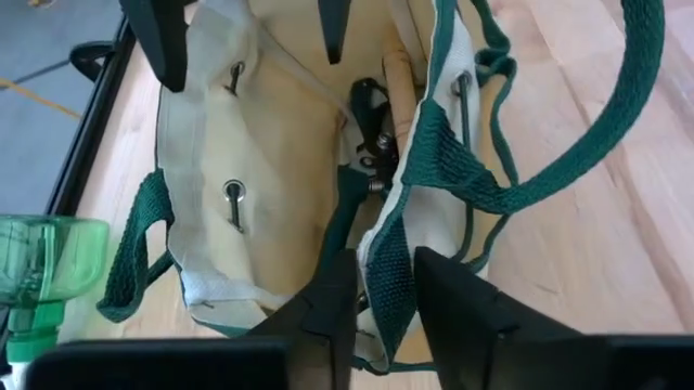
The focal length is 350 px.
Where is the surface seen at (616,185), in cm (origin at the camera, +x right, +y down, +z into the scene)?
(16.3, -0.8, 21.2)

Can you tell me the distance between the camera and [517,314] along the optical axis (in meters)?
0.06

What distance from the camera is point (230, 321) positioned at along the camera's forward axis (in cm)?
12.7

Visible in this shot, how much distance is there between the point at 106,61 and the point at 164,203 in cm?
46.6

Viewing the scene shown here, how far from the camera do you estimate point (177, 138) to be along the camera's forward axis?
147 millimetres

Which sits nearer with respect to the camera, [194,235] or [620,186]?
[194,235]

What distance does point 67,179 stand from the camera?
0.38 m

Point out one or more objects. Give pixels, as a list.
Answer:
- wooden handle (400, 91)

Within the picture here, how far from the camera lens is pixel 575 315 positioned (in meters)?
0.19

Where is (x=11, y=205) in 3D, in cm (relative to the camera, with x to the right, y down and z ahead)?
(-197.9, 3.8, 203.4)

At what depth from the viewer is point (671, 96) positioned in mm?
224

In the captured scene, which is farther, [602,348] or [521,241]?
[521,241]

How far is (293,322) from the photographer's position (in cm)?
6.2

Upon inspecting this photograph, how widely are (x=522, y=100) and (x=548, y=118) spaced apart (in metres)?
0.02

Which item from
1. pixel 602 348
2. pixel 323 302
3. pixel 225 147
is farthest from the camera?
pixel 225 147

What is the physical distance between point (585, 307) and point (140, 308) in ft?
1.06

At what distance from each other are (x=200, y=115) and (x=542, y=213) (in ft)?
0.67

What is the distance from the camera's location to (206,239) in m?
0.14
